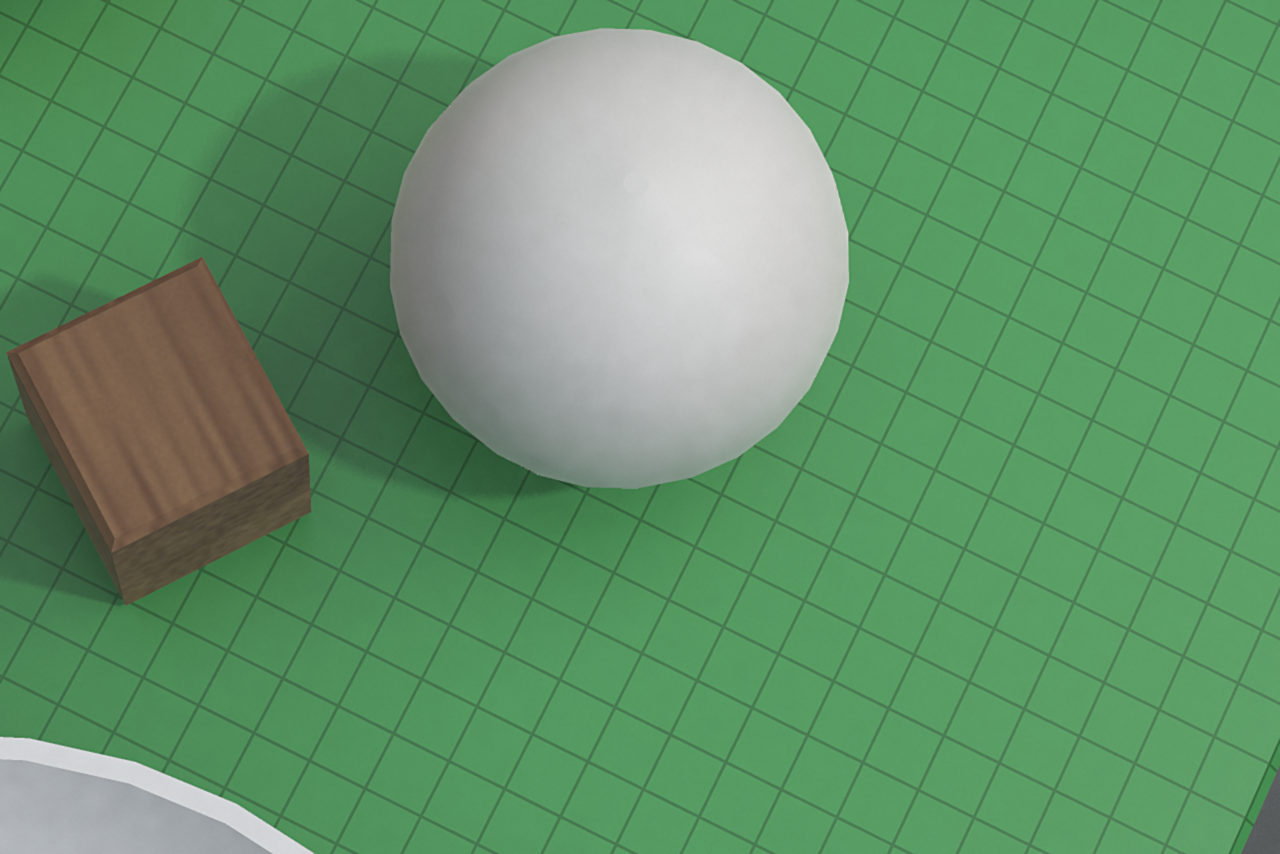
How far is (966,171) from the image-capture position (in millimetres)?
570

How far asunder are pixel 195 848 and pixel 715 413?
93 millimetres

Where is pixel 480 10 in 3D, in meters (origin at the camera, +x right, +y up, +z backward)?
(-0.025, 0.066, -0.571)

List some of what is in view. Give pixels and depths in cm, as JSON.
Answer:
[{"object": "ball", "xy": [618, 258], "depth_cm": 49.3}]

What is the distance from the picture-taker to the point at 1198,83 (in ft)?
1.89

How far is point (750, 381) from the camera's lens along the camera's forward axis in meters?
0.51

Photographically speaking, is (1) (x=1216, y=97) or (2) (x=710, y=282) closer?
(2) (x=710, y=282)

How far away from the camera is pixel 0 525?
54.3 cm

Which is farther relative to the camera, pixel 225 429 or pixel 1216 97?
pixel 1216 97

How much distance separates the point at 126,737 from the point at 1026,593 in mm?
137

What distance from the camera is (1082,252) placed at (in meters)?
0.57

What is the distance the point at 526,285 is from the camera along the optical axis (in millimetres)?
496

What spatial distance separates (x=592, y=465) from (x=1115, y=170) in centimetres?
11.1

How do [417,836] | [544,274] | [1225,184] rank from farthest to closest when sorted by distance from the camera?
[1225,184] > [417,836] > [544,274]

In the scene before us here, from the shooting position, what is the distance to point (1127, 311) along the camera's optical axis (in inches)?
22.26

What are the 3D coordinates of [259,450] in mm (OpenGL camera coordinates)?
(-54, -3, -511)

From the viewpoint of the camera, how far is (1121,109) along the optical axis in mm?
574

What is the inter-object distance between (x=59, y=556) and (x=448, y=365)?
0.07 m
